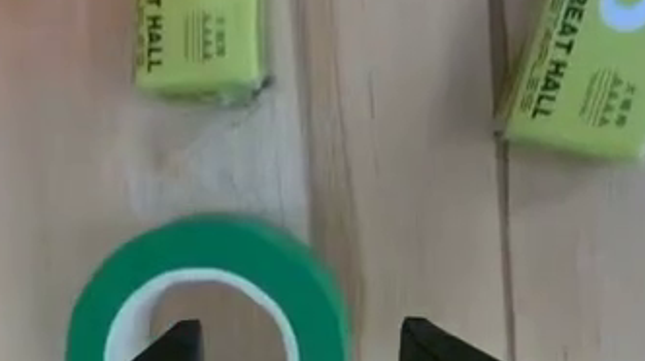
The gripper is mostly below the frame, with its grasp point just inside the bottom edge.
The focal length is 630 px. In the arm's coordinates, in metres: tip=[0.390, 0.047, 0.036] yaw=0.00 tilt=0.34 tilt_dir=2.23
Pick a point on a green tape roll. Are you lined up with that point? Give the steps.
Green tape roll: pixel (234, 251)
Where the gripper would land: (328, 332)
Gap right in the picture ≈ -0.020 m
Gap up in the picture ≈ 0.016 m
Picture right, in the arm's axes = (cos(yaw), sin(yaw)) = (cos(0.00), sin(0.00)) = (1.000, 0.000)
Picture up, in the arm's axes = (-sin(yaw), cos(yaw)) = (0.000, 1.000)
Move = gap right · picture right + gap up · picture up = -0.020 · (1.000, 0.000) + 0.016 · (0.000, 1.000) = (-0.020, 0.016) m
Target = tip + move = (0.390, 0.047) + (-0.020, 0.016) = (0.370, 0.063) m
Distance to move = √((-0.020)² + 0.016²) = 0.026 m
Lined up (within 0.02 m)? 0.026 ≥ 0.02, so no
